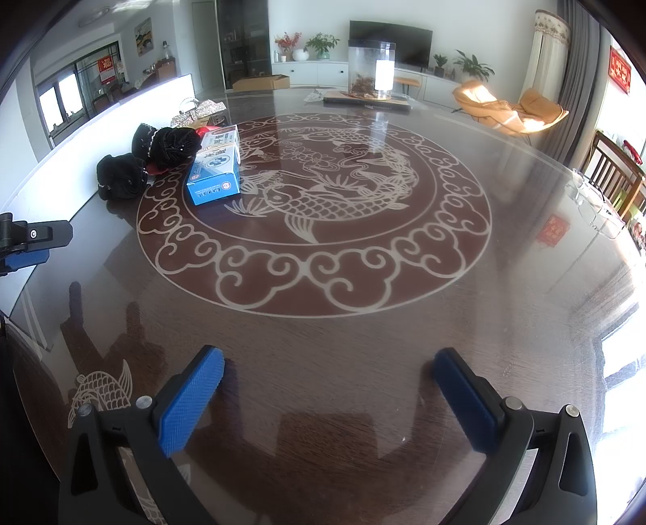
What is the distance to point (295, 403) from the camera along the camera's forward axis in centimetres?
10.1

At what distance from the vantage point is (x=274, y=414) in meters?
0.098

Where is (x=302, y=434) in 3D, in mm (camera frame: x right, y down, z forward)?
(-11, 69, 93)

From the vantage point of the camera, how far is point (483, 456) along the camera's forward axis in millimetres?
79

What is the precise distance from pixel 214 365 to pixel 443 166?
27.0 cm

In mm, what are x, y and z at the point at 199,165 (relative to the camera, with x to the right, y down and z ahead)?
(-111, -97, 181)

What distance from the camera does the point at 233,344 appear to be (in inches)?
4.61

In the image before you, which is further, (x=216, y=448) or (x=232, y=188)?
(x=232, y=188)

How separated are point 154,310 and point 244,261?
68 millimetres

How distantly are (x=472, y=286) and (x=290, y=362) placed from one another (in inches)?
4.62

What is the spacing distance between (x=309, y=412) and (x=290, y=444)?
0.018 meters

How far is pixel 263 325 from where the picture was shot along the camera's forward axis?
0.407ft

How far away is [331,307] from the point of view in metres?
0.130

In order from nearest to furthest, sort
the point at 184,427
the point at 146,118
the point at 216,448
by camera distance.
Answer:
the point at 184,427, the point at 216,448, the point at 146,118

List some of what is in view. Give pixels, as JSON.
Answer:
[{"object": "white board", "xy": [81, 129]}]

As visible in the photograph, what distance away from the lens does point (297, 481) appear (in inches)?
3.12

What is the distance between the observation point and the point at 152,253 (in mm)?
155

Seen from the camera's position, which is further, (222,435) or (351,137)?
(351,137)
